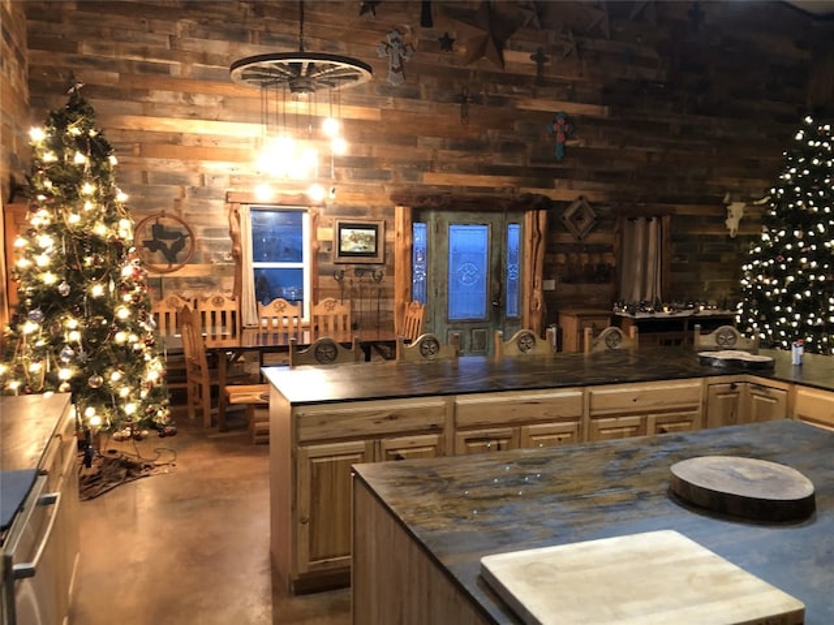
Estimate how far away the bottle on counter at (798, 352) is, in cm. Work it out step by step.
Opposite edges: (797, 339), (797, 366)
Real size ≈ 15.7 cm
Size in the image = 366 - 339 = 27 px
Focal length ≈ 680 px
Depth = focal length · real size / size in the image = 680 · 15.7 / 27 = 395.4 cm
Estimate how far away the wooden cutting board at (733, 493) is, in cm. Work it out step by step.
Opposite edges: (669, 478), (815, 499)
Real size ≈ 37.5 cm
Size in the image = √((815 - 669)² + (499 - 478)²) = 148 px
Depth = focal length · real size / size in the image = 680 · 37.5 / 148 = 172.3 cm
